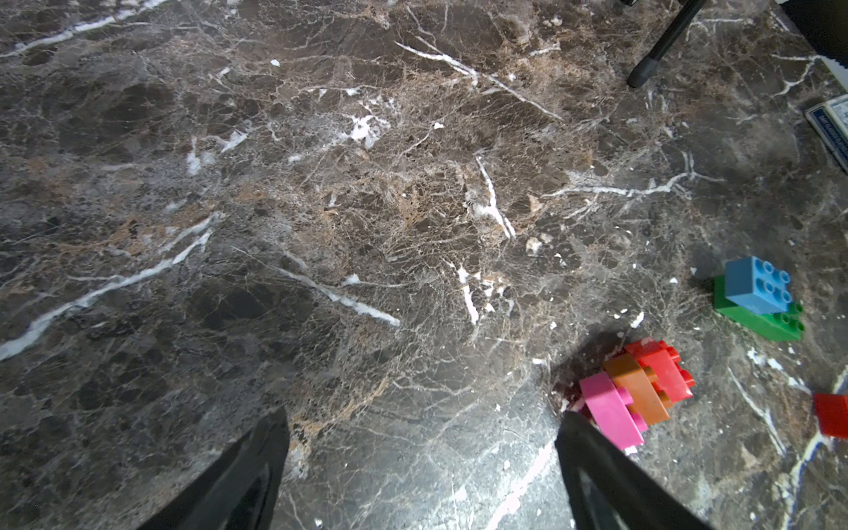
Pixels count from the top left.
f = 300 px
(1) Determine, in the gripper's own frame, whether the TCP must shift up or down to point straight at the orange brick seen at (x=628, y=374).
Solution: down
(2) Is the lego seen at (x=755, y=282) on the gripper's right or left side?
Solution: right
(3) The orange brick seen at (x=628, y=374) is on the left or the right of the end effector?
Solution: right
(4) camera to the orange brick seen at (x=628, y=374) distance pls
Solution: approx. 192 mm
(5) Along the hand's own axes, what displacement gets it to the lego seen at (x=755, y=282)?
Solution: right 263 mm, then down 33 mm, then forward 135 mm
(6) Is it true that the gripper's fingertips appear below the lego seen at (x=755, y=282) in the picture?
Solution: yes
